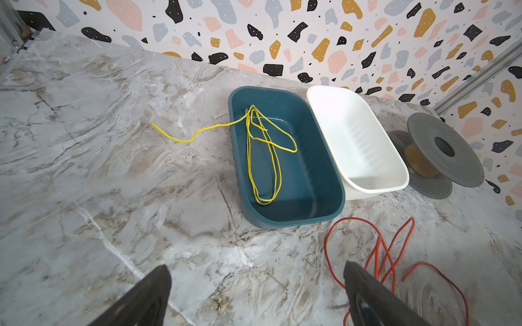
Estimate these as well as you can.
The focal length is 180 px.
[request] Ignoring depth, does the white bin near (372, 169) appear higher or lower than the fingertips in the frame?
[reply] higher
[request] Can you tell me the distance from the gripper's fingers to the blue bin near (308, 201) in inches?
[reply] 10.0 inches
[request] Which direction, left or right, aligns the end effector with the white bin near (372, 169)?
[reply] right
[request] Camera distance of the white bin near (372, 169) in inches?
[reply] 16.0 inches
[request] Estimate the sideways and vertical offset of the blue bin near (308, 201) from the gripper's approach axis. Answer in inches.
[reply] right by 3.8 inches, then down by 4.2 inches
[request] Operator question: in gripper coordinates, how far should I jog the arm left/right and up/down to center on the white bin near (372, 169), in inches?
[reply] right by 10.2 inches, then down by 3.5 inches
